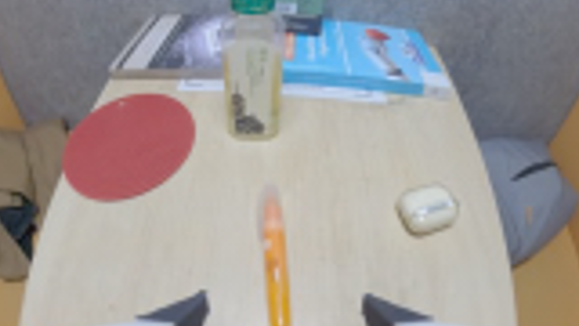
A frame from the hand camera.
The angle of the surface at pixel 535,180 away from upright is 79 deg.
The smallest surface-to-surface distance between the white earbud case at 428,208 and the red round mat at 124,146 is 0.225 meters.
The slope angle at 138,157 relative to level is 1 deg.
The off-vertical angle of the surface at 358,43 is 89 deg.
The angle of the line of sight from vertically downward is 41 deg.
